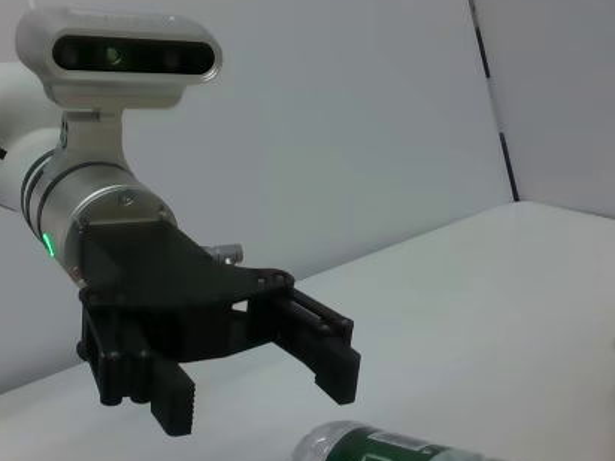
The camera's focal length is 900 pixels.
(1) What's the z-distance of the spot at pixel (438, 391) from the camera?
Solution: Around 601 mm
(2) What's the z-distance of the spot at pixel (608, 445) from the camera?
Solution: Around 489 mm
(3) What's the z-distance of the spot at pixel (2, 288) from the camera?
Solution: Around 858 mm
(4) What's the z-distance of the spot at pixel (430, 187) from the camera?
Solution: Around 958 mm
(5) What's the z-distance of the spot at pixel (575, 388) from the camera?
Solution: Around 556 mm
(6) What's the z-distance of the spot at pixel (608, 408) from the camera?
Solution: Around 525 mm
